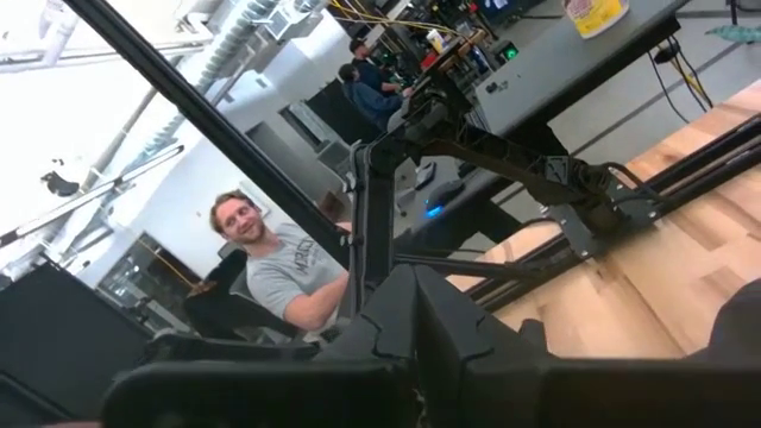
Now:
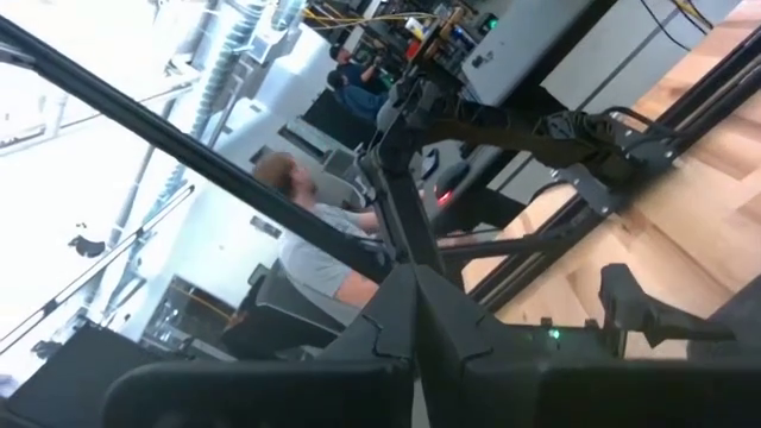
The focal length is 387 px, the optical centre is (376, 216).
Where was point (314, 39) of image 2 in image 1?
[333, 28]
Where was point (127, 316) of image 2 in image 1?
[86, 263]
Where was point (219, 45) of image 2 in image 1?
[238, 12]
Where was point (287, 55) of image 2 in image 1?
[304, 37]
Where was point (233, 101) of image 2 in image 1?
[241, 71]
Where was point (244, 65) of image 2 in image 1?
[259, 38]
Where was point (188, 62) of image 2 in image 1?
[204, 22]
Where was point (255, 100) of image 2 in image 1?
[262, 75]
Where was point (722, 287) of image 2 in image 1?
[676, 345]
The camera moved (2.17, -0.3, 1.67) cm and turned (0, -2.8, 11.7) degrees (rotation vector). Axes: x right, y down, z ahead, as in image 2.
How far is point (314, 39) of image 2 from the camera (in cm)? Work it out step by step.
Match in image 1: (333, 28)
Lens distortion: small
Corrected for the turn = (333, 28) rotated by (0, 2.8, -11.7) degrees = (315, 40)
Parallax in x = 315 - 314 = 1 px, too small to triangulate
Depth: about 467.5 cm
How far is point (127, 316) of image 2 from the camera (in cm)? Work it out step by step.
Match in image 1: (86, 263)
Lens distortion: small
Corrected for the turn = (86, 263) rotated by (0, 2.8, -11.7) degrees = (129, 315)
Parallax in x = 129 - 127 = 2 px, too small to triangulate
Depth: about 448.9 cm
